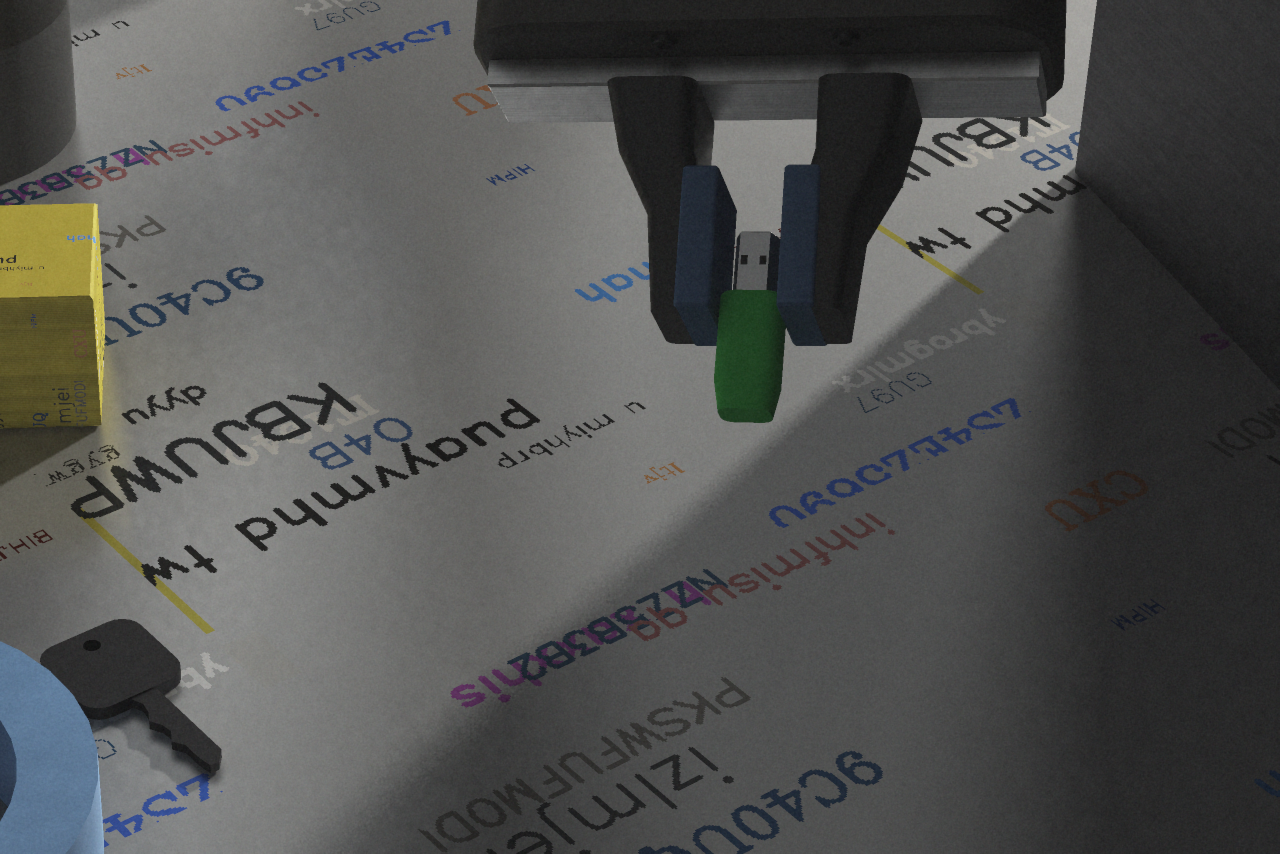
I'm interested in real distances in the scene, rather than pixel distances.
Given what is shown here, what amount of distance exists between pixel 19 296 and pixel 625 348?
0.510 ft

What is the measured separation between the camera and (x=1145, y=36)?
897 mm

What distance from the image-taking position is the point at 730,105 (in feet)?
2.12

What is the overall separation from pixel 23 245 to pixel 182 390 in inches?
2.11

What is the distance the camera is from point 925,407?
0.85 meters

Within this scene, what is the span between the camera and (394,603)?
2.564 ft

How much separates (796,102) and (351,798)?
0.611 ft

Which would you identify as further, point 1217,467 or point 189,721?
point 1217,467

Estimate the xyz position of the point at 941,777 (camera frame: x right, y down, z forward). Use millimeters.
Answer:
(65, 76, 739)

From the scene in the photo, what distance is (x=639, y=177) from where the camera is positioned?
24.93 inches

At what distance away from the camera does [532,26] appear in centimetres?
63.6

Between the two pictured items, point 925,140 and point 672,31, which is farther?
point 925,140

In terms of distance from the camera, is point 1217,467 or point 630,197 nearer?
point 1217,467

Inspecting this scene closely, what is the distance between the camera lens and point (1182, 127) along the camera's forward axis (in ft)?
2.91

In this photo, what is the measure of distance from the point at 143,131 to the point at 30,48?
0.05m

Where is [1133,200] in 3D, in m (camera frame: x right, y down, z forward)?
(0.133, -0.061, 0.920)

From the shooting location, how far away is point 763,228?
0.92 metres
